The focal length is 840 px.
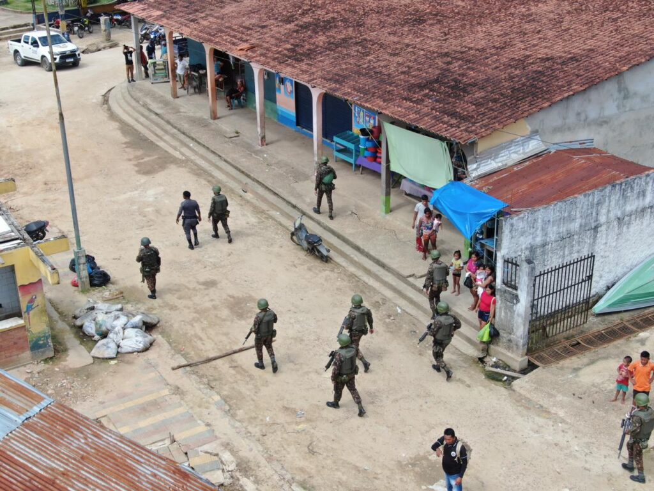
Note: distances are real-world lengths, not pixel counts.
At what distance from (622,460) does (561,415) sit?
1239 millimetres

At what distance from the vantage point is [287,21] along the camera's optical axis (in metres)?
23.2

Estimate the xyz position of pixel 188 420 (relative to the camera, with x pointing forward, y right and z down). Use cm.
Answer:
(1272, -211, 266)

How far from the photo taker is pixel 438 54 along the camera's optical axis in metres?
18.7

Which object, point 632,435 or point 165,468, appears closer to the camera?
point 165,468

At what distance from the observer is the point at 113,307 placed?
1563cm

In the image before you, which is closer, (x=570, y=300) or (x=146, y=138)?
(x=570, y=300)

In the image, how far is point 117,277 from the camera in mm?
17250

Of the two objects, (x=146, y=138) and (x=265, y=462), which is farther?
(x=146, y=138)

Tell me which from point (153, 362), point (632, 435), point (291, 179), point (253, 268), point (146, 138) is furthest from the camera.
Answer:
point (146, 138)

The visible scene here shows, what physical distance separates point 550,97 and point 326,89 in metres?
5.03

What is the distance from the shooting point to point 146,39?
3403cm

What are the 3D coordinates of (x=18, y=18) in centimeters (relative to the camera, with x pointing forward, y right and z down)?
(4119, -1516, -1111)

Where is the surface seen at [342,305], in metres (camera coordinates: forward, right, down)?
(16.11, 0.29, 1.16)

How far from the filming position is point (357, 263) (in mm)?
17531

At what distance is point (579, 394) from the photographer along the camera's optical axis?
13.3 meters

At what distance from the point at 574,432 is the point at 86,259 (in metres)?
9.85

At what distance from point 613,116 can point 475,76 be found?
9.73 feet

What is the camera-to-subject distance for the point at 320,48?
2080 cm

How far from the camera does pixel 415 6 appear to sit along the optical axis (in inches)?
862

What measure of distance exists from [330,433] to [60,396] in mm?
4398

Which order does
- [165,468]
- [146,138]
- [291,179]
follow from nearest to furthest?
[165,468]
[291,179]
[146,138]

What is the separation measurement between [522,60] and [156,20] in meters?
13.2
